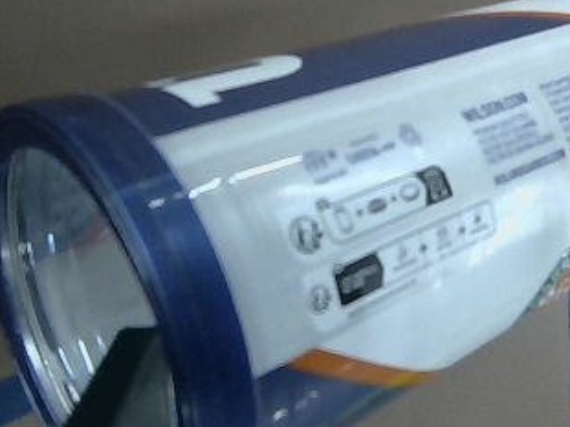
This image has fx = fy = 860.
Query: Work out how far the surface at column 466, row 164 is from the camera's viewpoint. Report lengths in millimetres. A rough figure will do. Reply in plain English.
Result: The camera is 155 millimetres from the surface at column 466, row 164.
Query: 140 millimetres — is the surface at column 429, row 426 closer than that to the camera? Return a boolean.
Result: false
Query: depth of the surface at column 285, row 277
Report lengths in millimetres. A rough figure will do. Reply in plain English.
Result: The camera is 130 millimetres from the surface at column 285, row 277.
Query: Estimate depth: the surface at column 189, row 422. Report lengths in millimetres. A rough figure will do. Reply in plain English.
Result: It's about 124 millimetres away.
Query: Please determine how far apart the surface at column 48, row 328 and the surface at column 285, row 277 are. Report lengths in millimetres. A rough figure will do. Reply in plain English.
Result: Looks like 62 millimetres.
